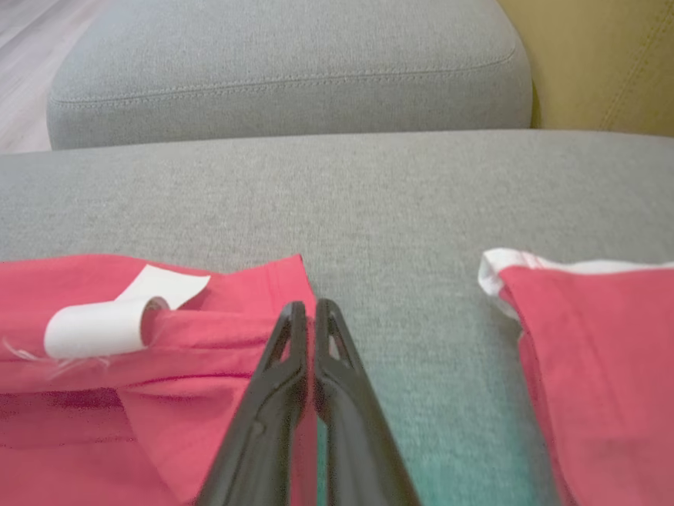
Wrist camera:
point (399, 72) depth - 384 millimetres
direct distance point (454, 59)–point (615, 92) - 141 millimetres
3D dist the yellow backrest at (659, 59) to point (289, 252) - 343 millimetres
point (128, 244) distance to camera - 185 millimetres
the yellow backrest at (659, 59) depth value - 317 millimetres
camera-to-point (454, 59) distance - 388 millimetres
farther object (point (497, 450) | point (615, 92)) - point (615, 92)
